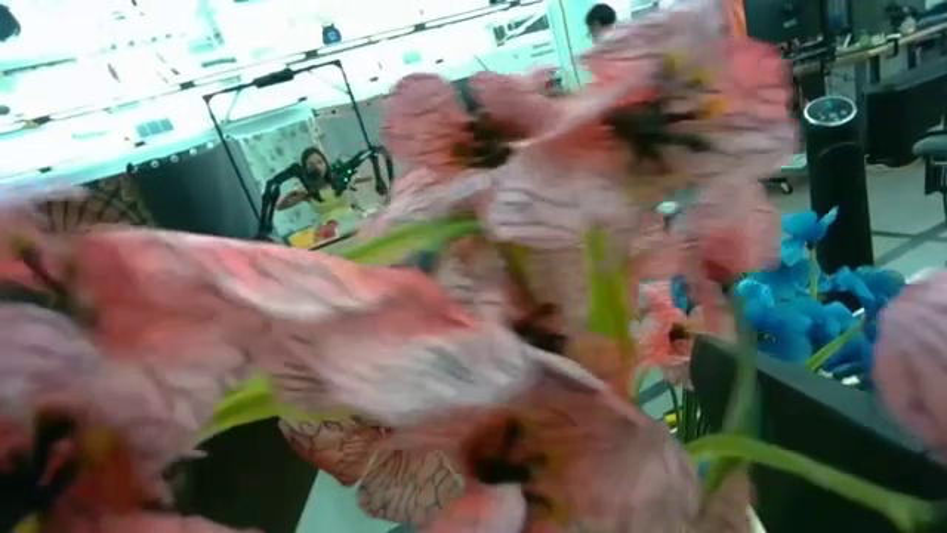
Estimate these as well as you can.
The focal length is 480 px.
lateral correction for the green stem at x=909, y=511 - Right
